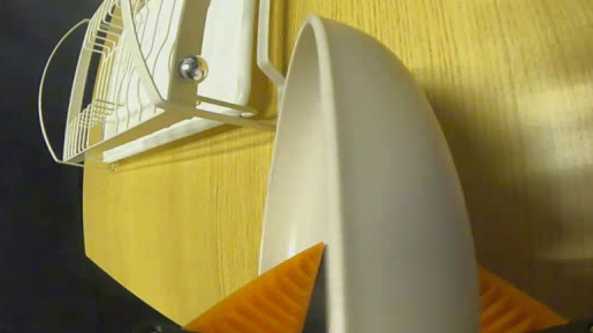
How far away does the spot at pixel <574, 307> sit from the point where this was shot, in mm? Leave out the unit.

120

Depth of the spot at pixel <242, 159> minus depth of the spot at pixel <564, 242>, in mm? Leave out the unit.

158

The spot at pixel <588, 278> vs the spot at pixel <147, 286>, which is nearer the lens?

spot at pixel <588, 278>

the spot at pixel <448, 37> or the spot at pixel <576, 286> nearer to camera

spot at pixel <576, 286>

